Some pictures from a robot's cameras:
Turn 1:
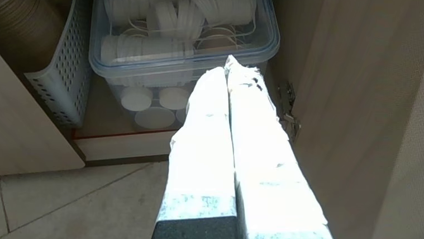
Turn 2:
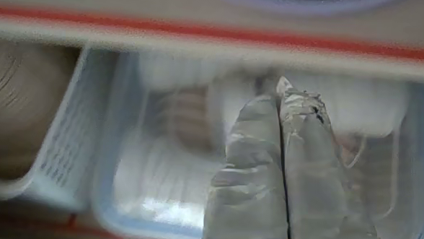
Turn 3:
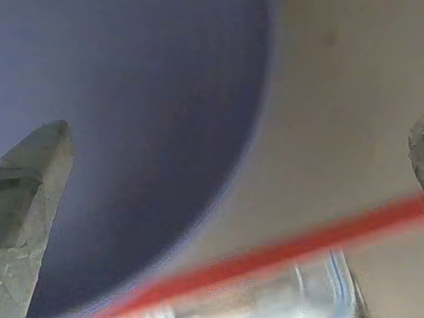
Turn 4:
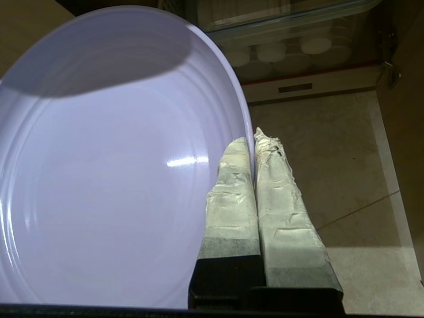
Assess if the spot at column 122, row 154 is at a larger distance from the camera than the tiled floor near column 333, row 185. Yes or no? no
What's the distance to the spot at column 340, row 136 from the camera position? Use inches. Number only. 25.1
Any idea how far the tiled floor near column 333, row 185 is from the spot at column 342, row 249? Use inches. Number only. 5.5
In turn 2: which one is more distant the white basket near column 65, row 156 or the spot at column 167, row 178 white basket near column 65, row 156
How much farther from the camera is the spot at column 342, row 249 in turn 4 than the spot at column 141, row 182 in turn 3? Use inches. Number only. 17.3
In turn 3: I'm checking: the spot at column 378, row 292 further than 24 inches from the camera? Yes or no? no
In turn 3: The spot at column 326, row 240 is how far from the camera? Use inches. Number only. 6.4
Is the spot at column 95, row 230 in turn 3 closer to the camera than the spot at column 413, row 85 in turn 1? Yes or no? yes
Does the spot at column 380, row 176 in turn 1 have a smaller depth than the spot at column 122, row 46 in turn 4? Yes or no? no
